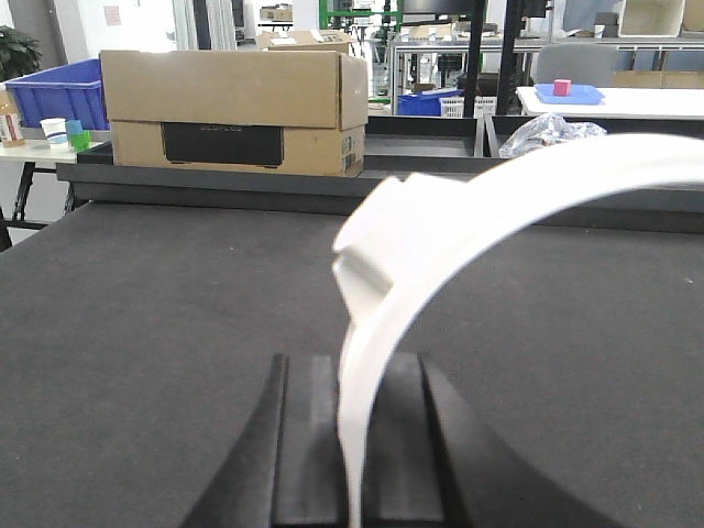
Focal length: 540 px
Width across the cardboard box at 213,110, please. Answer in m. I'd say 0.216 metres.
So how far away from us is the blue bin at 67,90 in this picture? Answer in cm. 165.3 centimetres.
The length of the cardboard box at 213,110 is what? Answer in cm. I'd say 50.1 centimetres.
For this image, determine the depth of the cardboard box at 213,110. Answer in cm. That's 101.1 centimetres.
